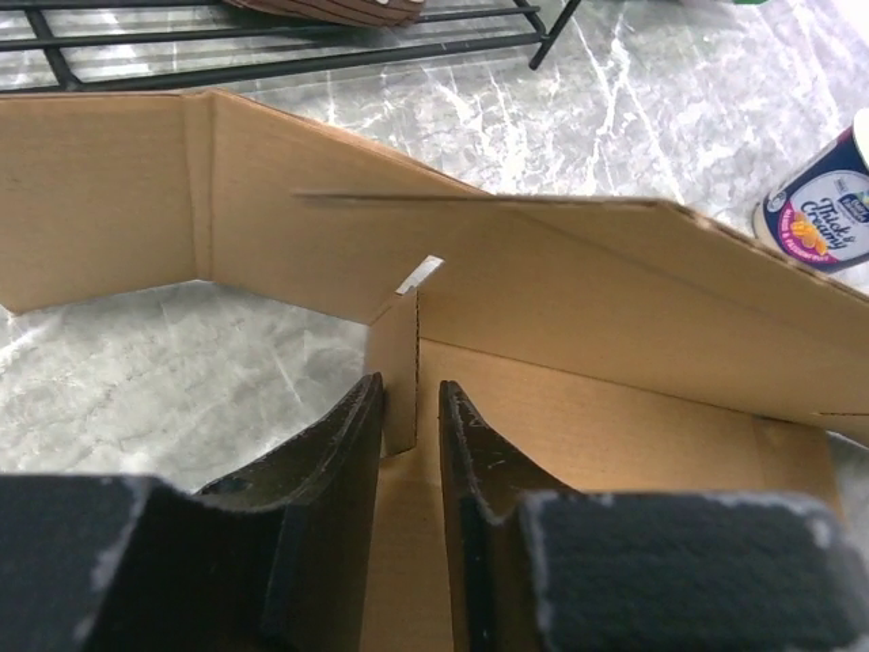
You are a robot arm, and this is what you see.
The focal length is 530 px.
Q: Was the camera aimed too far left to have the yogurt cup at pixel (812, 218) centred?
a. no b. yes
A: b. yes
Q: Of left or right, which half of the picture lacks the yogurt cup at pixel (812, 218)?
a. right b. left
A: b. left
